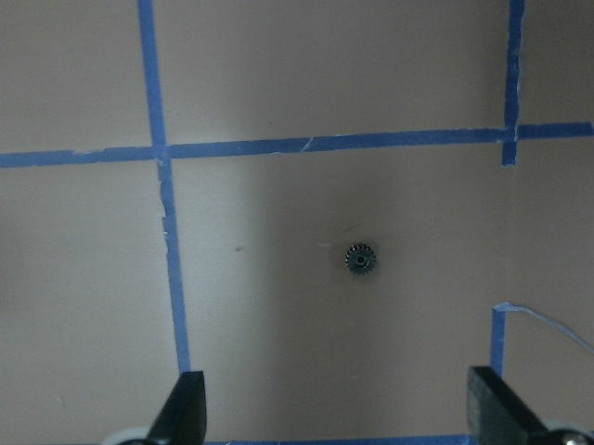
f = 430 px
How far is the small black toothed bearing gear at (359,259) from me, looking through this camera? 31.4 centimeters.
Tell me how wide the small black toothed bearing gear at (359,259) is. 2.2 centimeters.
